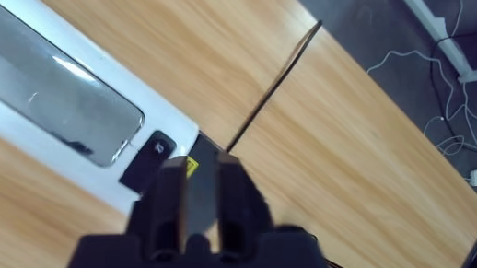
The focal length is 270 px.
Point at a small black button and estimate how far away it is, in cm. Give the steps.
Pixel: (155, 152)
Endpoints: (129, 187), (167, 136)
Span in pixels = √((167 - 129)² + (187 - 136)²) = 64 px
Physical span ≈ 4.6 cm
Distance from the camera = focal length × physical span / span in pixels = 270 × 4.6 / 64 = 19.4 cm
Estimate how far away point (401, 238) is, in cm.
54.4
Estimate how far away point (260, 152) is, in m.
0.457
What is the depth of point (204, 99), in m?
0.427
